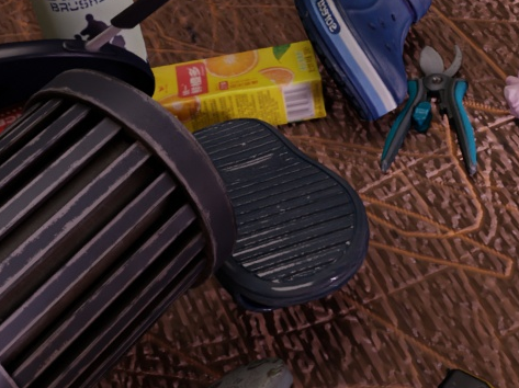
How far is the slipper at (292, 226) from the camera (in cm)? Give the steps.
Edge pixels: (251, 118), (282, 308)
Actual size parallel to the image plane ≈ 13.1 cm
Apparent size = √((282 − 251)² + (308 − 118)²) = 193 px
Focal length ≈ 1010 px
Depth = focal length × actual size ÷ apparent size = 1010 × 13.1 ÷ 193 = 68.6 cm
